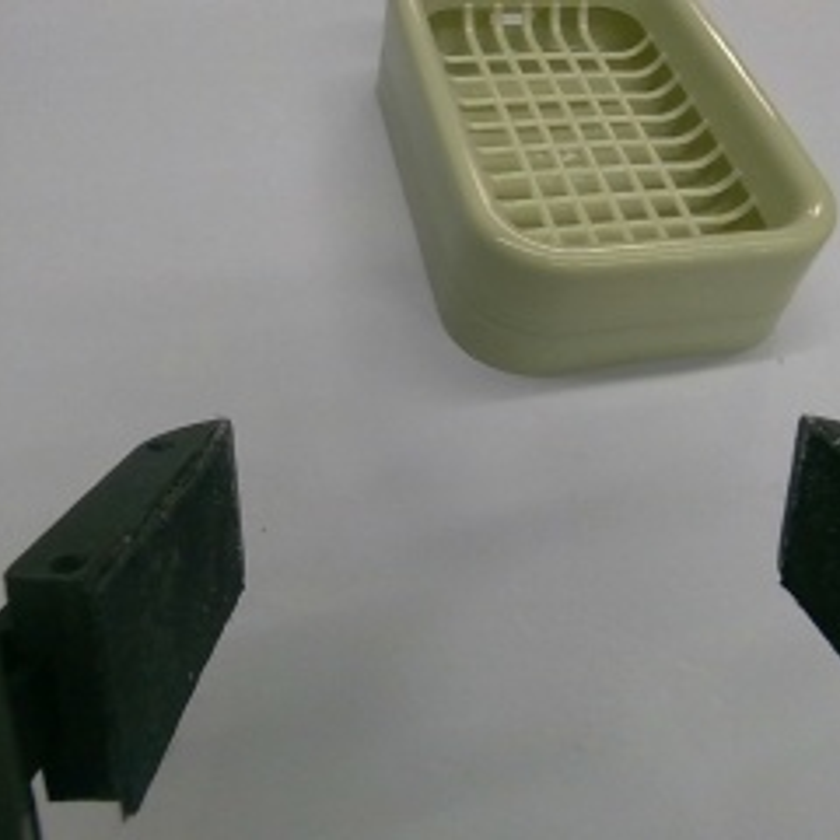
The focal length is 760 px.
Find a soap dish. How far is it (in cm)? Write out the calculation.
Pixel: (621, 204)
Edge pixels: (404, 187), (827, 187)
Size in pixels = 827 − 404 = 423 px
Physical size ≈ 9.7 cm
Depth = focal length × physical size / size in pixels = 760 × 9.7 / 423 = 17.4 cm
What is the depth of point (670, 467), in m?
0.162
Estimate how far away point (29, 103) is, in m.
0.206
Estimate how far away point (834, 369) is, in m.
0.182
